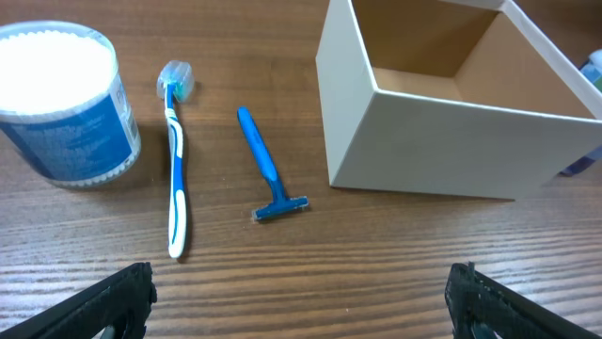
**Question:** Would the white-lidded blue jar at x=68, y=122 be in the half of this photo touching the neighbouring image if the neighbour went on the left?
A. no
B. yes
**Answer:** B

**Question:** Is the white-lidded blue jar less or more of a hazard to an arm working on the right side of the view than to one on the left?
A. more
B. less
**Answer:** B

